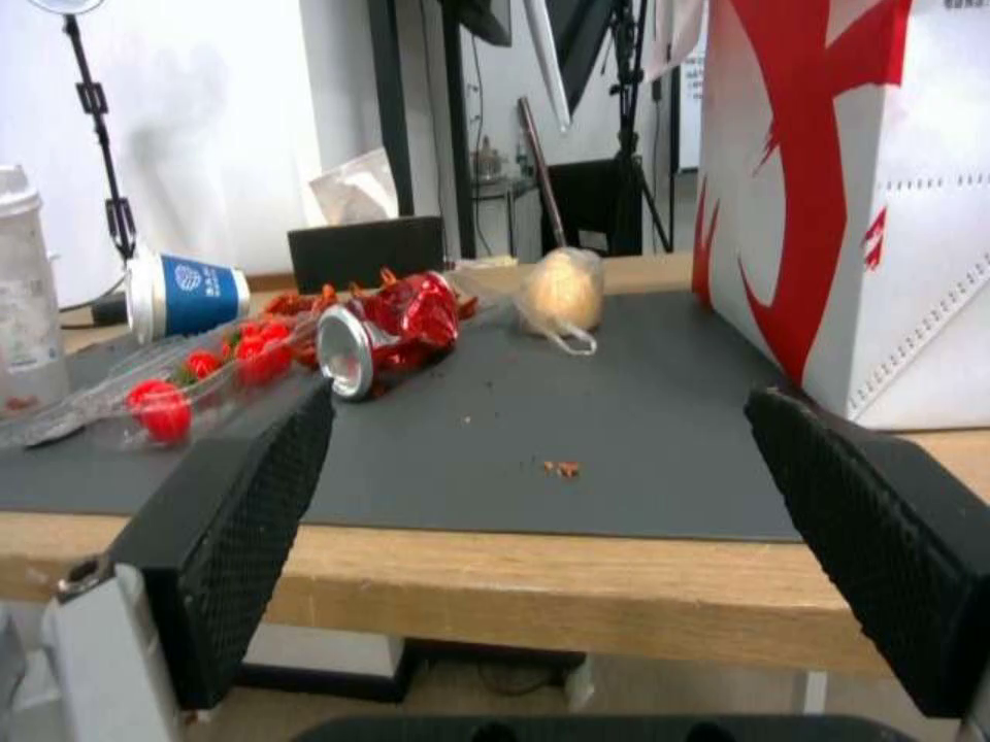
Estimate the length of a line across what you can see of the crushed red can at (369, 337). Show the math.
Actual span ≈ 13.4 cm
Endpoints: (320, 367), (451, 289)
Span in pixels = √((451 − 320)² + (367 − 289)²) = 152 px
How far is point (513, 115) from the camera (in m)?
2.623
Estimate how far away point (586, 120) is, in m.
2.579
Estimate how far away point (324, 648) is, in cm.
116.0
